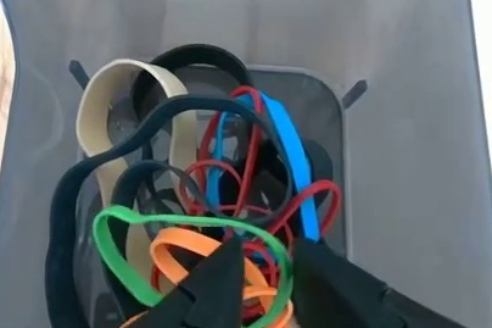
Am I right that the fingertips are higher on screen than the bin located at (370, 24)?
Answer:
no
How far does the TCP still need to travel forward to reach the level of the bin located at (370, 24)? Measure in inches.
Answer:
3.9
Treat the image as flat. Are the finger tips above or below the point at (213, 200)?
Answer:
below
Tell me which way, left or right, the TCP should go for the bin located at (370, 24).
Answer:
right
